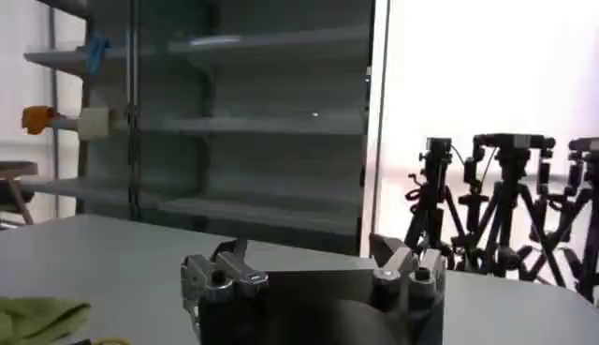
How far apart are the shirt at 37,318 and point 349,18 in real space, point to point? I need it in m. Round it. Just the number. 1.5
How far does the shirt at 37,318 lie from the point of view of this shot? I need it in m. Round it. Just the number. 0.4
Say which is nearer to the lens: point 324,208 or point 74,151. point 324,208
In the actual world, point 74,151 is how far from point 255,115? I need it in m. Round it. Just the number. 1.7
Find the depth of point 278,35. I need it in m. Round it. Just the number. 1.2
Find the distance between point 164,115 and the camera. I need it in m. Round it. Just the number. 1.4
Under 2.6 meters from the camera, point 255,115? yes
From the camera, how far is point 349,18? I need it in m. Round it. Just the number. 1.5
